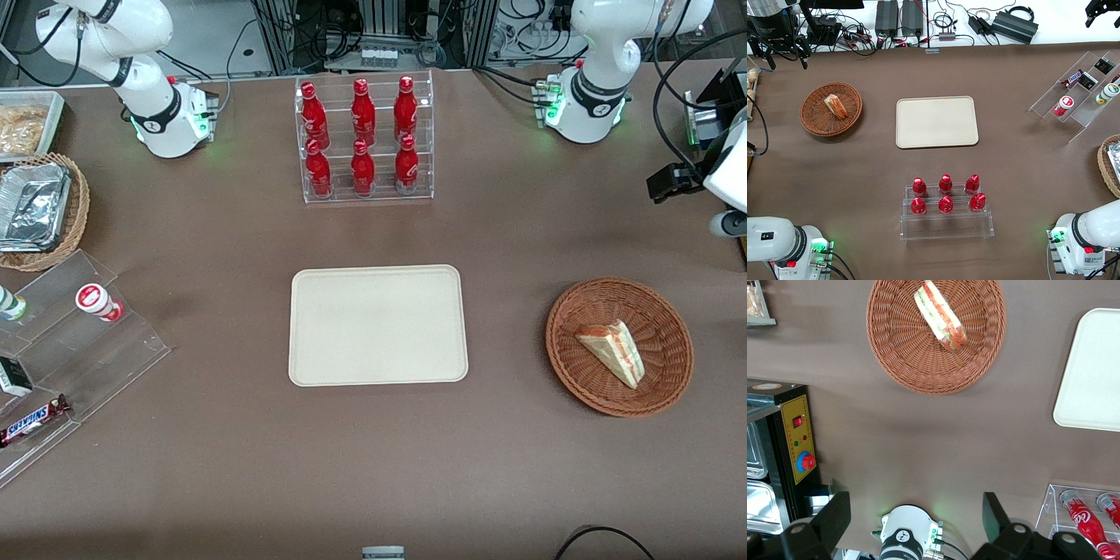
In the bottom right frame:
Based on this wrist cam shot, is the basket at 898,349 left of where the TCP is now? yes
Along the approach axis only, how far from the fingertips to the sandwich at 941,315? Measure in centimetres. 28.9 centimetres
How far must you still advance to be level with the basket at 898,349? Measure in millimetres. 409 millimetres
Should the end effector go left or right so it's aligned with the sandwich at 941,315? right
